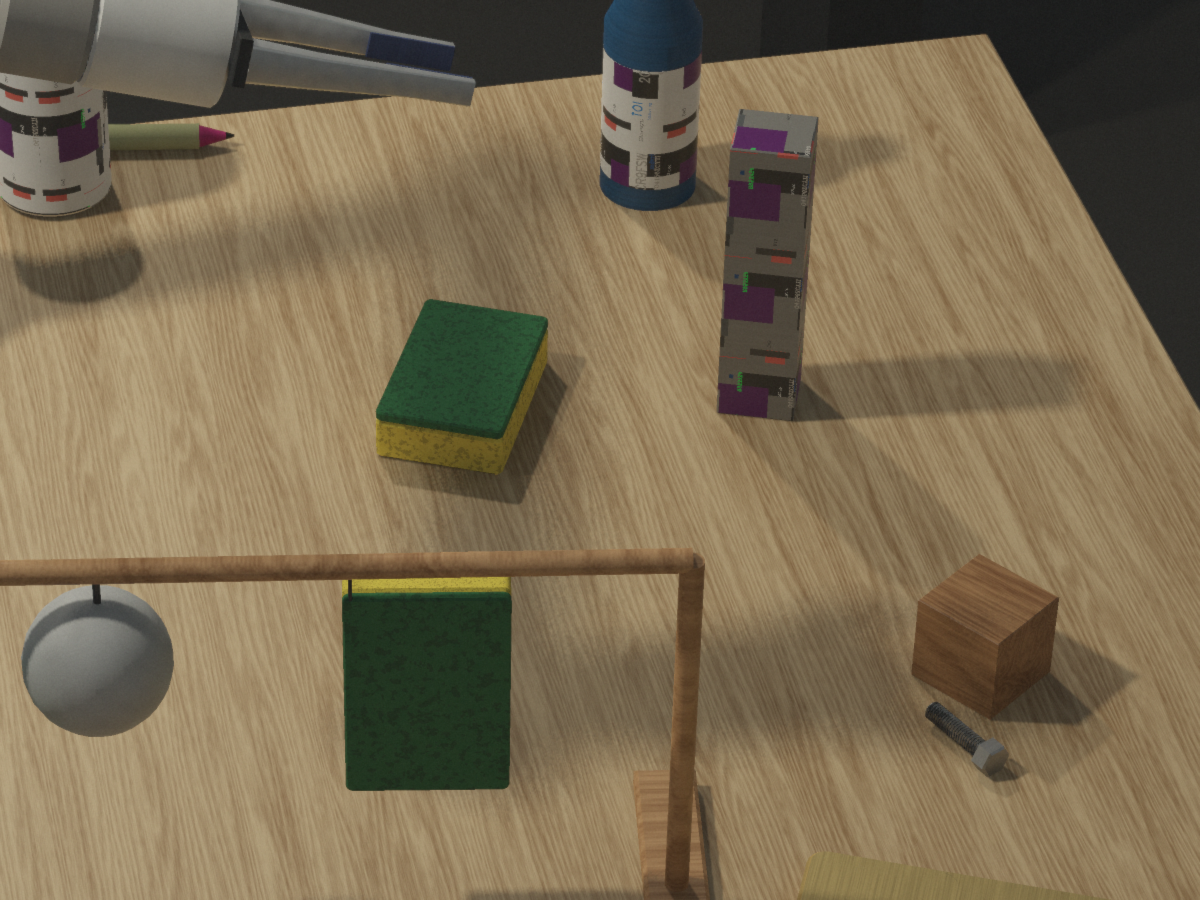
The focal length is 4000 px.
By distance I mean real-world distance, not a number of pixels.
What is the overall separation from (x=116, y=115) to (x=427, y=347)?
1.789 m

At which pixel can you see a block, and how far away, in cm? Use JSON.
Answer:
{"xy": [984, 636], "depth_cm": 195.5}

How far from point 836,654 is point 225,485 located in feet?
1.121

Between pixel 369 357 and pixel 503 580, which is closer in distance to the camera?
pixel 503 580

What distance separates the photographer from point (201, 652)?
2.007m

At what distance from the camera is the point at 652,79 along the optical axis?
89.22 inches

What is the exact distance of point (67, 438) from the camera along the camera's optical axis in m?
2.141

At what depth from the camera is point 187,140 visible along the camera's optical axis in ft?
7.715

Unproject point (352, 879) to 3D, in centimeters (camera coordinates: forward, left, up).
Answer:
(188.2, 11.6, -20.2)

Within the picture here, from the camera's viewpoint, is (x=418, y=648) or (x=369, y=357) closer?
(x=418, y=648)

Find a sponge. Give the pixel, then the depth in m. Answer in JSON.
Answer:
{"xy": [462, 386], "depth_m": 2.135}

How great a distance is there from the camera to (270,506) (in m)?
2.100

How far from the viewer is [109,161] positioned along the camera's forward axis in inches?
90.97

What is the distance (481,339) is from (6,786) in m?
0.396

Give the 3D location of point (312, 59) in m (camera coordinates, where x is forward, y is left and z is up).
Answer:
(1.755, 0.126, 0.171)

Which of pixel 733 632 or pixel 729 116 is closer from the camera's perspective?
pixel 733 632

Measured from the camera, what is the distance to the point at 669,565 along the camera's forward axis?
174.2cm

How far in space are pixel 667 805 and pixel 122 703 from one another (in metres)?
0.301

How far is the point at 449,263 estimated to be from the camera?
2.276 m
